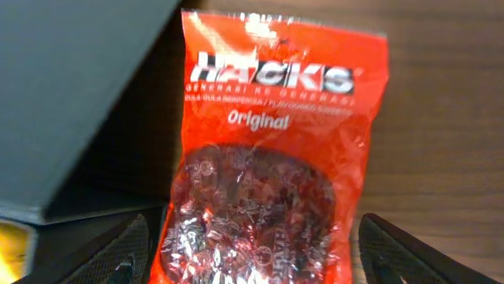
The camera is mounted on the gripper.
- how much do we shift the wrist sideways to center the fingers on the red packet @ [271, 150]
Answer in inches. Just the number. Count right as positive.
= 0.4
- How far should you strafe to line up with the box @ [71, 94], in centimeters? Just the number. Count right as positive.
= -7.7
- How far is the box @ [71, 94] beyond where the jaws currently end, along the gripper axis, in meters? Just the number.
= 0.035
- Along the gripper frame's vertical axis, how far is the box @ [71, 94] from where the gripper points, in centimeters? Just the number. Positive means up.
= 4.4
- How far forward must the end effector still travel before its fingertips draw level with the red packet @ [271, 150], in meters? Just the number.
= 0.035
